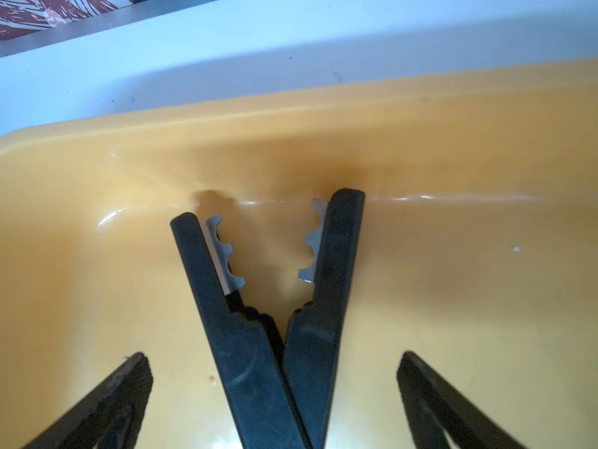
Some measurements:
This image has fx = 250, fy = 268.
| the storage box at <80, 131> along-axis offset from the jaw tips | 46 mm |
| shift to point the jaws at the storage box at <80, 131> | Left: 82 mm and up: 72 mm |
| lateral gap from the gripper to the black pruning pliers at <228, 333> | Left: 24 mm |
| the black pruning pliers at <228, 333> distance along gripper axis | 26 mm |
